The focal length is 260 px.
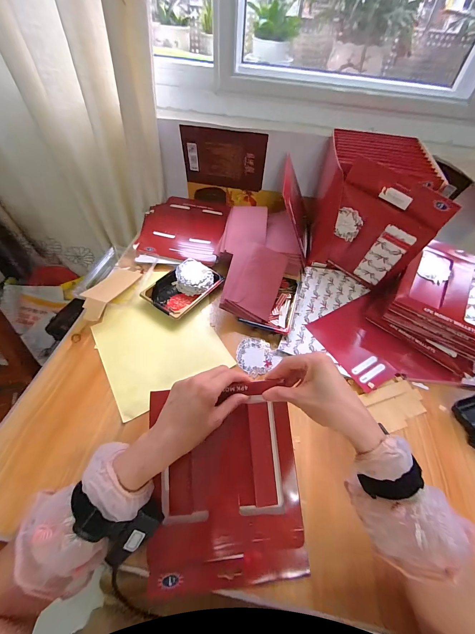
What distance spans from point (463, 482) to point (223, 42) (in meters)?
0.992

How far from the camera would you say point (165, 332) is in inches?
20.85

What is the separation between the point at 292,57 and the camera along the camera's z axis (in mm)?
965

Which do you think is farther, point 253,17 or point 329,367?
point 253,17

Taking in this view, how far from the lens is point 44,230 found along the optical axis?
1024 millimetres

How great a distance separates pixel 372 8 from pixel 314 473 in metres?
1.122

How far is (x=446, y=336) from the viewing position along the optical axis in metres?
0.488

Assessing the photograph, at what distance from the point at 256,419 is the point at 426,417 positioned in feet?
1.035

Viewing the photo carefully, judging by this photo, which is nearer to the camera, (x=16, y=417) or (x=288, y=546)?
(x=288, y=546)

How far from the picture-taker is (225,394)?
1.214 ft

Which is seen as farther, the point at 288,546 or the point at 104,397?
the point at 104,397

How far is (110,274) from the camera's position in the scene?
0.617m

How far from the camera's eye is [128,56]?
1.770ft

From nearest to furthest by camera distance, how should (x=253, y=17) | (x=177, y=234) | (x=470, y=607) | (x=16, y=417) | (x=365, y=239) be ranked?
1. (x=470, y=607)
2. (x=16, y=417)
3. (x=365, y=239)
4. (x=177, y=234)
5. (x=253, y=17)

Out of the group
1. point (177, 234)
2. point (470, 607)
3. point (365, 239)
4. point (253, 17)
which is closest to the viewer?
point (470, 607)

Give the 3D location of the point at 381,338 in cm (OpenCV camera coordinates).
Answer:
(30.2, 4.5, 55.1)

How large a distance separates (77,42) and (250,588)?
96.4 cm

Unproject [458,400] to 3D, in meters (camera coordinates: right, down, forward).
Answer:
(0.390, 0.147, 0.464)

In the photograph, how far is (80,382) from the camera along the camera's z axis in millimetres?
469

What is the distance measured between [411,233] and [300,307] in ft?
0.820

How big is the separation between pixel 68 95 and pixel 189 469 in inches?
34.60

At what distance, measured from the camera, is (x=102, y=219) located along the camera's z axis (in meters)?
0.903

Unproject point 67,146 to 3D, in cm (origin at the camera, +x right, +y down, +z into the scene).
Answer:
(-47.5, -47.5, 73.4)
